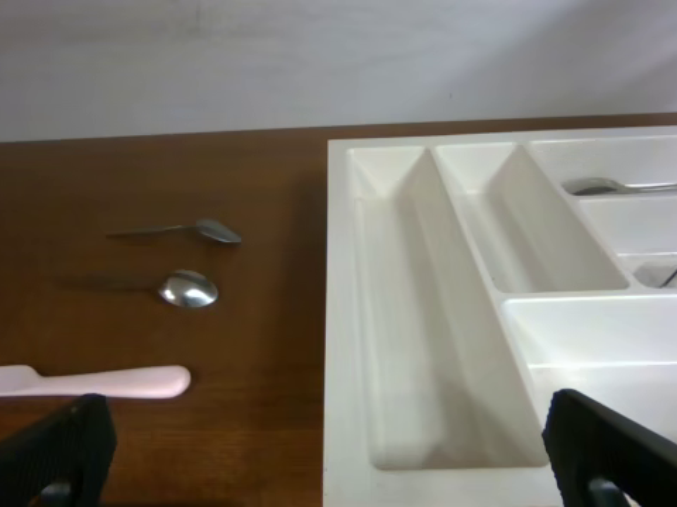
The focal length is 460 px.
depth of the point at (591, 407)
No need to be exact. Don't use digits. Eighty-two millimetres
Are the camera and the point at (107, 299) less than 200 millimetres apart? No
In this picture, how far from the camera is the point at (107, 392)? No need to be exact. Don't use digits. Two hundred sixty-nine millimetres
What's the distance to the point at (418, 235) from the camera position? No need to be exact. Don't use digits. Three hundred eighty-five millimetres
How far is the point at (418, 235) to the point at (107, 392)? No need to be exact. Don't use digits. Two hundred fifty-four millimetres
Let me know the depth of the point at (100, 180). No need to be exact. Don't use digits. Four hundred ninety millimetres
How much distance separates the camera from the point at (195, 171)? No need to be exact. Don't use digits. Four hundred ninety-eight millimetres
